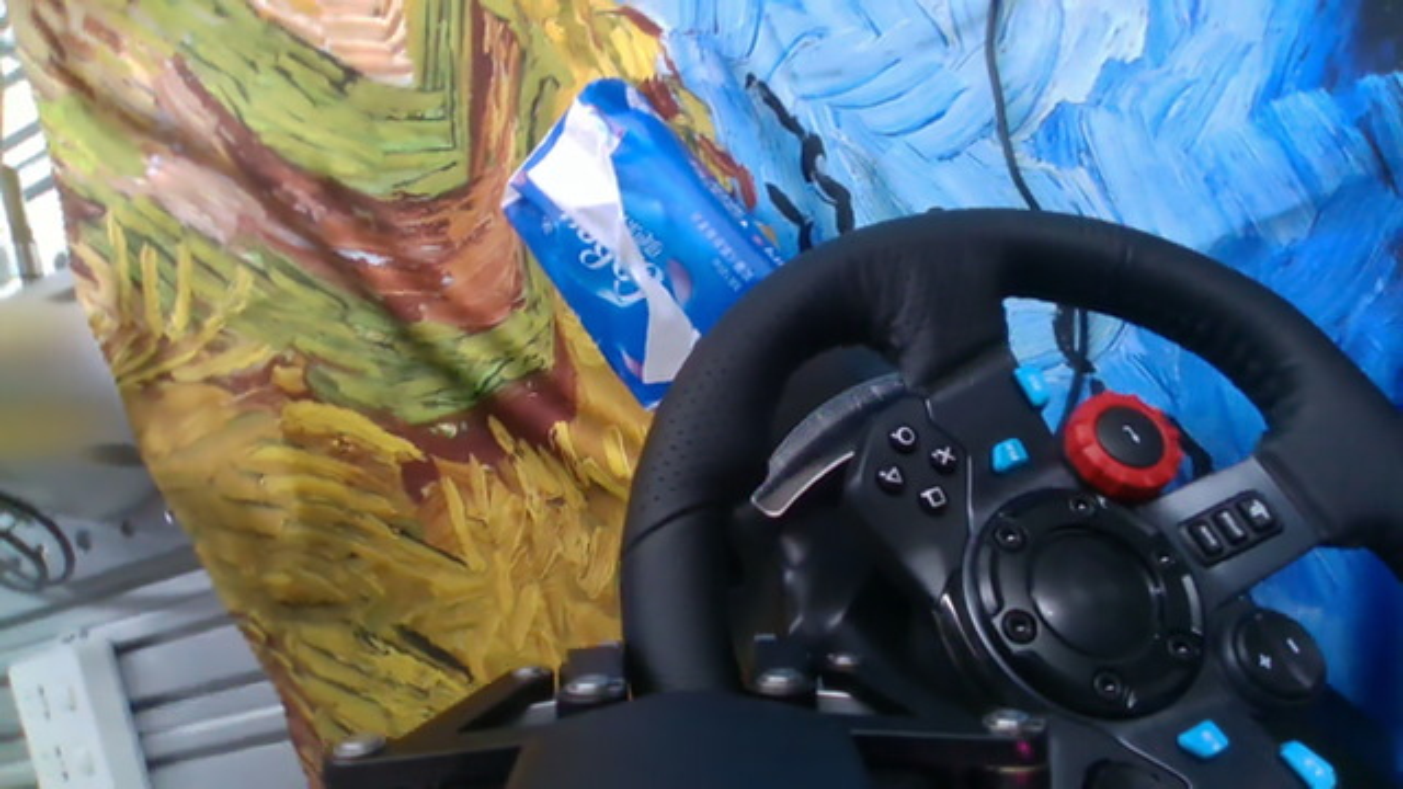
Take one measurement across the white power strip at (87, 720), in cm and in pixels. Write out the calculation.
Real size ~ 6.6 cm
Opposite edges: (27, 737), (128, 709)
Apparent size = sqrt((128 - 27)**2 + (737 - 709)**2) = 105 px
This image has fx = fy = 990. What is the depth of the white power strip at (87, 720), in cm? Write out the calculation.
Depth = focal length * real size / apparent size = 990 * 6.6 / 105 = 62.2 cm
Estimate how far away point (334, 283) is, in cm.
57.6
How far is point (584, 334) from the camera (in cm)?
52.9
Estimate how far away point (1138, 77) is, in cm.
40.7
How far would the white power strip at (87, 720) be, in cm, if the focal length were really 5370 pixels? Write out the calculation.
Depth = focal length * real size / apparent size = 5370 * 6.6 / 105 = 337.5 cm
